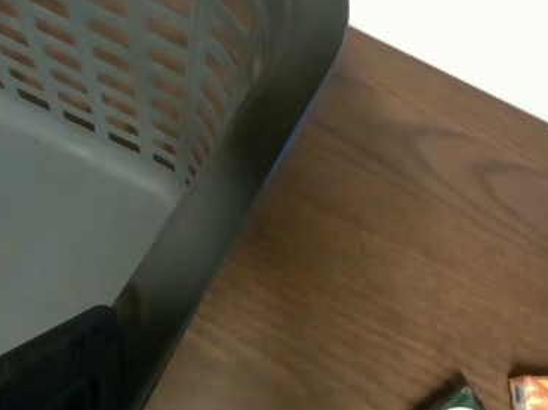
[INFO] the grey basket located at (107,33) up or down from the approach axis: up
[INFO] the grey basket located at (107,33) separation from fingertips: 237 mm
